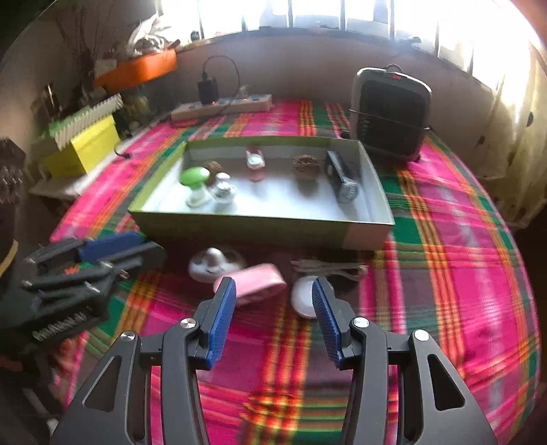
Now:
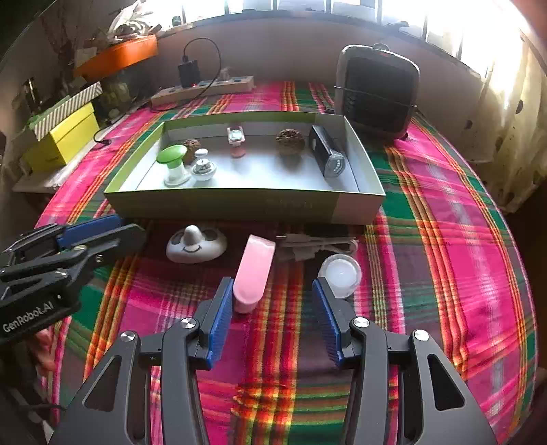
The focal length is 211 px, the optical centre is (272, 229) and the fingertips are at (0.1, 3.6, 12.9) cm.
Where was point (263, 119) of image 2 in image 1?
[280, 143]
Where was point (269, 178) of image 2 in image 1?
[286, 203]
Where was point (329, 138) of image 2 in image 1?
[343, 164]
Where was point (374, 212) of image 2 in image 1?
[383, 238]
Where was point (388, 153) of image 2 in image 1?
[401, 177]
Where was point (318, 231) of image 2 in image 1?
[330, 257]
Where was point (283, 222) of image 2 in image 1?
[298, 247]
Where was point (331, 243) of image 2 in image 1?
[341, 268]
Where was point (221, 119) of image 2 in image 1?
[241, 142]
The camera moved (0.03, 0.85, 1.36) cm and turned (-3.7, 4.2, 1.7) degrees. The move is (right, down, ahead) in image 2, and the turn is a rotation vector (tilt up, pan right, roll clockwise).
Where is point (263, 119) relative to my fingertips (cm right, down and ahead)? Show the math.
Match in image 1: (280, 143)
Lens distortion: too large to triangulate
Depth by eye ~ 23.4 cm
Right of the camera ~ -1.1 cm
Down from the camera ~ -13.5 cm
Offset = (right, down, depth) - fingertips = (-1.1, -13.5, 23.4) - (0.1, 3.6, 12.9) = (-1.2, -17.1, 10.5) cm
Between the fingers? no
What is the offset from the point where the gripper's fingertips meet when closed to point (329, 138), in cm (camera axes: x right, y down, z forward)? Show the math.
Match in image 1: (343, 164)
Lens distortion: too large to triangulate
Depth by eye ~ 20.3 cm
Right of the camera ~ 6.1 cm
Down from the camera ~ -9.7 cm
Offset = (right, down, depth) - fingertips = (6.1, -9.7, 20.3) - (0.1, 3.6, 12.9) = (6.0, -13.3, 7.4) cm
Between the fingers? no
